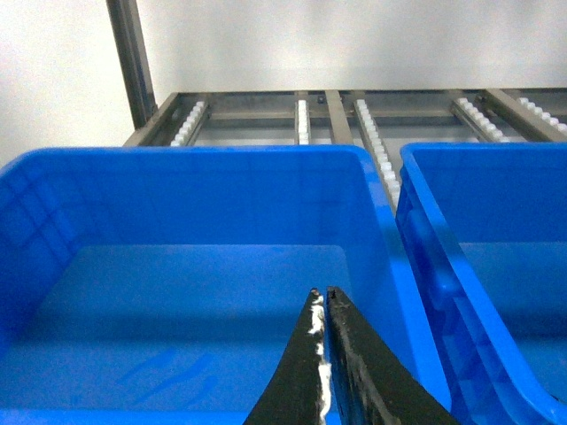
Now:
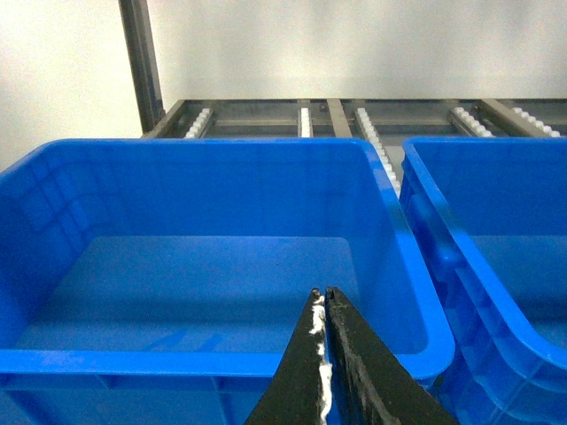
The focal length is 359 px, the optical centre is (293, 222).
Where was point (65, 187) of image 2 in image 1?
[47, 198]
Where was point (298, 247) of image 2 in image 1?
[292, 256]
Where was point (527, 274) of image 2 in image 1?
[530, 285]
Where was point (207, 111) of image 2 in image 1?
[202, 104]
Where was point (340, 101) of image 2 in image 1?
[339, 93]
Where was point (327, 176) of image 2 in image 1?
[321, 185]
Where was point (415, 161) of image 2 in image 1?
[413, 172]
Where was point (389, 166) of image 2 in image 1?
[388, 165]
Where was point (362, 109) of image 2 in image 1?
[362, 101]
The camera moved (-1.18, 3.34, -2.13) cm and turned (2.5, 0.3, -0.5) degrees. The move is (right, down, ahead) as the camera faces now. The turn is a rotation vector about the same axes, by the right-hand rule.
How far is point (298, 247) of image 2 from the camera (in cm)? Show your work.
Match in image 1: (292, 256)
Lens distortion: small
With the camera's turn undone = (292, 256) rotated by (-2.5, -0.3, 0.5) degrees = (290, 272)
Parallax in y = 272 − 247 = 25 px
Pixels from centre = 272 − 222 = 50 px
Depth = (focal length × move down − pixels from centre × move ahead) ÷ parallax = (359 × 3.34 − 50 × (-2.13)) ÷ 25 = (1199.06 − (-106.5)) ÷ 25 = 1305.56 ÷ 25 = 52.2 cm
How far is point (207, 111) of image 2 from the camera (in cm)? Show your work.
Match in image 1: (202, 104)
Lens distortion: small
With the camera's turn undone = (202, 104) rotated by (-2.5, -0.3, 0.5) degrees = (202, 120)
Parallax in y = 120 − 111 = 9 px, too small to triangulate
Depth ≈ 100.9 cm
